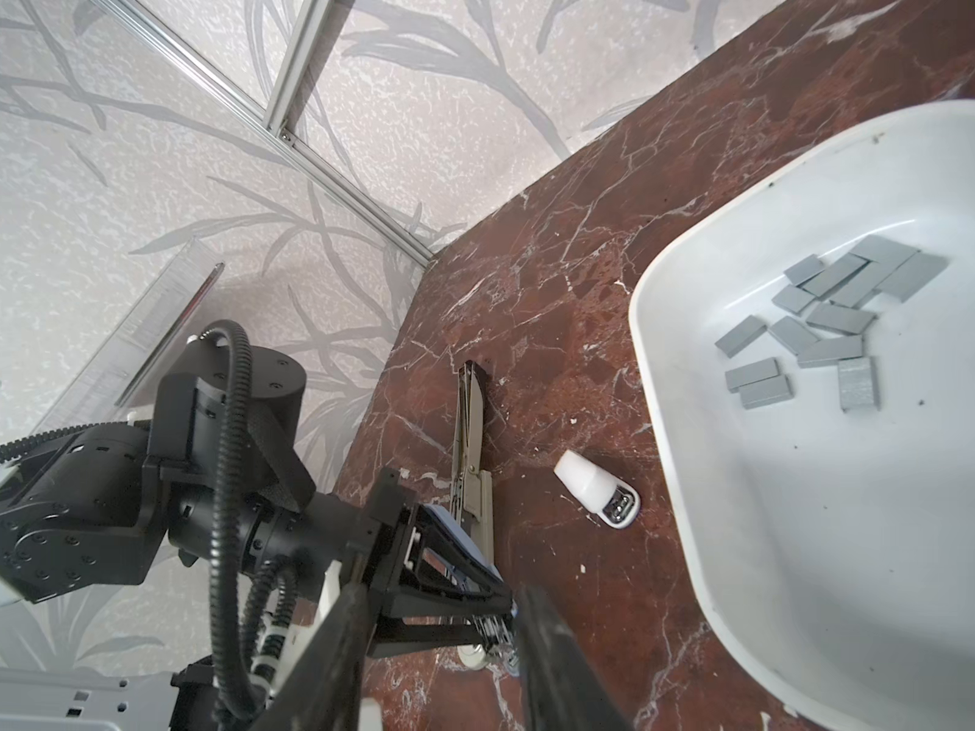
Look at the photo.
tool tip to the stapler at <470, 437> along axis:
0.289 metres.
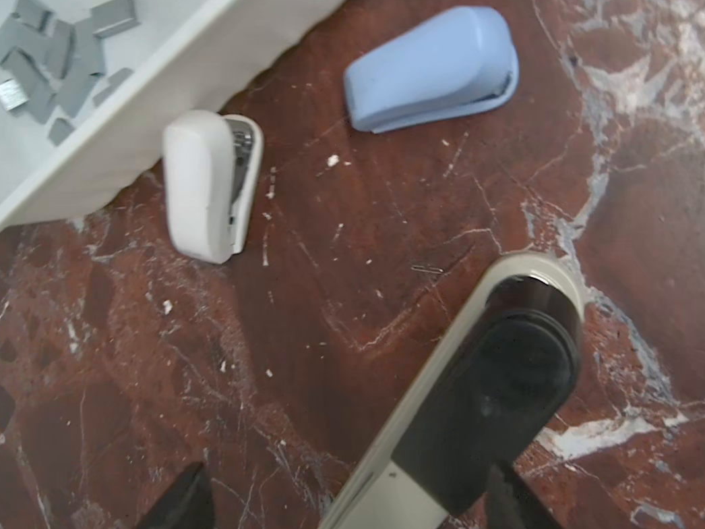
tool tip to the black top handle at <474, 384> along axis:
0.031 metres.
